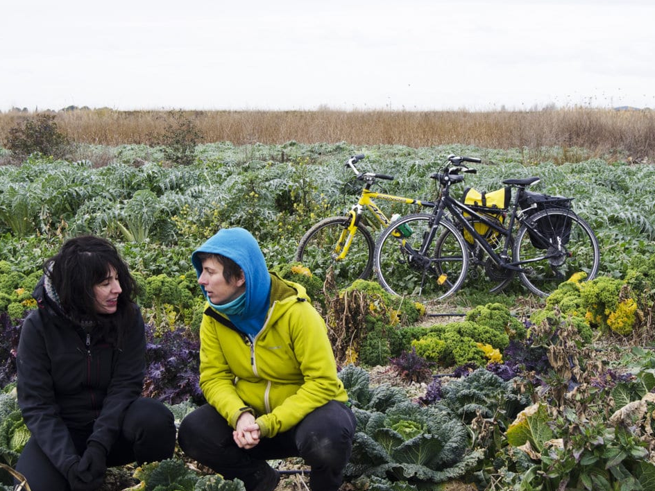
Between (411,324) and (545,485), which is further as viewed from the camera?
(411,324)

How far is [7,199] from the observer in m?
8.81

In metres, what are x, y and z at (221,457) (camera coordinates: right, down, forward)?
(-0.42, 0.83, 2.78)

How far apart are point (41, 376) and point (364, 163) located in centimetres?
1031

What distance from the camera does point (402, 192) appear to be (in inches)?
419

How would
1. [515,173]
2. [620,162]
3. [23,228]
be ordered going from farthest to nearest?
[620,162], [515,173], [23,228]

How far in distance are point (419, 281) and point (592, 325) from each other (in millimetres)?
1948

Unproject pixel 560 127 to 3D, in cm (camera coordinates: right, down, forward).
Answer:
(643, -325, 1915)

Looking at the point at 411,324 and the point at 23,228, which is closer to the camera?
the point at 411,324

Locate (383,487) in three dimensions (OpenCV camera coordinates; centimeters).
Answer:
(21, 90, 259)

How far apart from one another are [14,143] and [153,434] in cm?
1376

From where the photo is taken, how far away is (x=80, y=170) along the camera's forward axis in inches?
416

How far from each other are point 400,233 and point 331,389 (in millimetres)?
4032

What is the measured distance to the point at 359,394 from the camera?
344cm

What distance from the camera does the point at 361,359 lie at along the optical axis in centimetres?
453

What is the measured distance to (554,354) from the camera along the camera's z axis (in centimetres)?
270

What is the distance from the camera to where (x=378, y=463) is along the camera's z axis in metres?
2.95

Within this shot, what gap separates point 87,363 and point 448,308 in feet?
13.3

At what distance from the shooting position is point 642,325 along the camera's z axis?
4.93m

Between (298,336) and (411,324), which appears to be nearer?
(298,336)

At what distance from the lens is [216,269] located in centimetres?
260

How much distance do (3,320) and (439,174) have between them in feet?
13.1

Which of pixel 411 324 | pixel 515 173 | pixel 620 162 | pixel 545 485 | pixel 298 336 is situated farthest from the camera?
pixel 620 162
